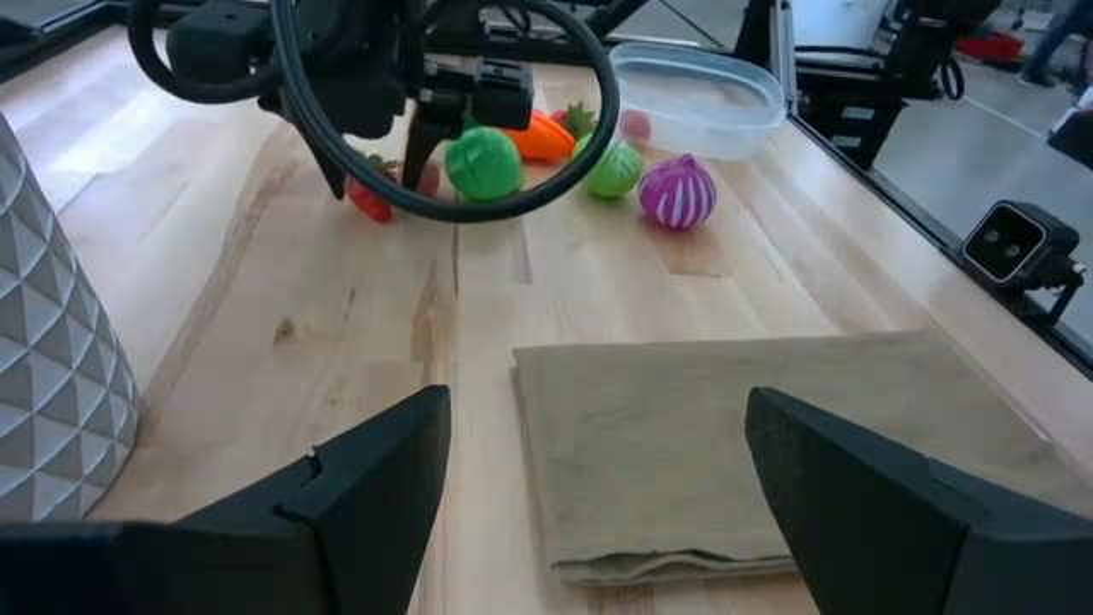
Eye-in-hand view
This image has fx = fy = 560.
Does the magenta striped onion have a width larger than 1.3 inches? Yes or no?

Yes.

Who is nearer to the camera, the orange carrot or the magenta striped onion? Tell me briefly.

The closer one is the magenta striped onion.

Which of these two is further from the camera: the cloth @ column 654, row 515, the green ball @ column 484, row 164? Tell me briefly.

I'd go with the green ball.

